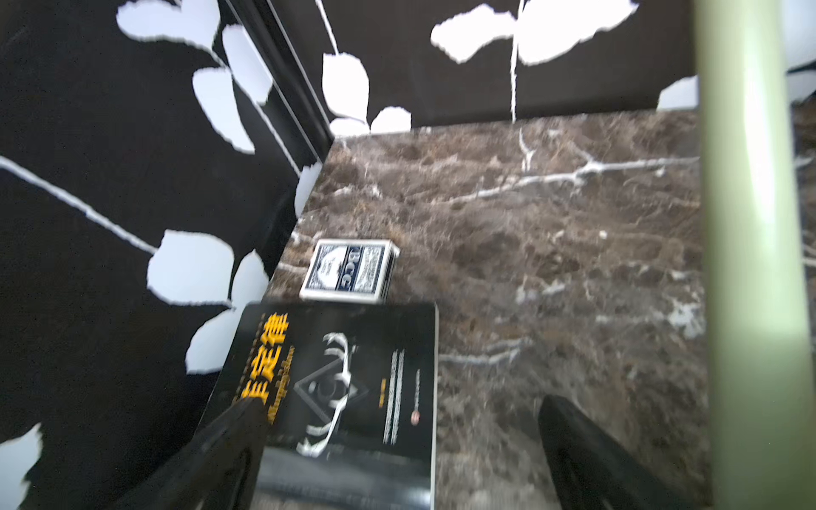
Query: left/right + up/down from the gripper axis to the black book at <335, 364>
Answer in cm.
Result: 5.8 cm to the left, then 11.5 cm down
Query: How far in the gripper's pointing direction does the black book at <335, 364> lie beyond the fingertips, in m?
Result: 0.122 m
